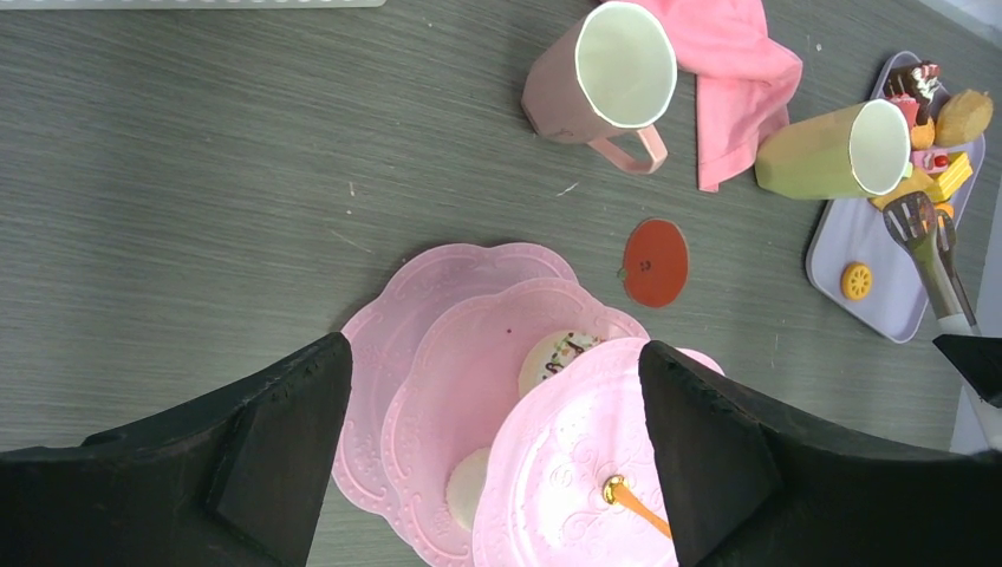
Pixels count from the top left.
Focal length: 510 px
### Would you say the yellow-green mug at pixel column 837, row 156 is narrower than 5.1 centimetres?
nope

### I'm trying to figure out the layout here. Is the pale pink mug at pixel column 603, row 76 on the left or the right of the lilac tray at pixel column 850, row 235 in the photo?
left

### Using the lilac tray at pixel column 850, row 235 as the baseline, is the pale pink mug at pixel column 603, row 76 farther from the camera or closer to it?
closer

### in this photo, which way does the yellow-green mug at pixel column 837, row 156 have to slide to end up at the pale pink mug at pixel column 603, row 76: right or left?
left

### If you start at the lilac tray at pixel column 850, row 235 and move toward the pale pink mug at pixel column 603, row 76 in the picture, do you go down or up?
up

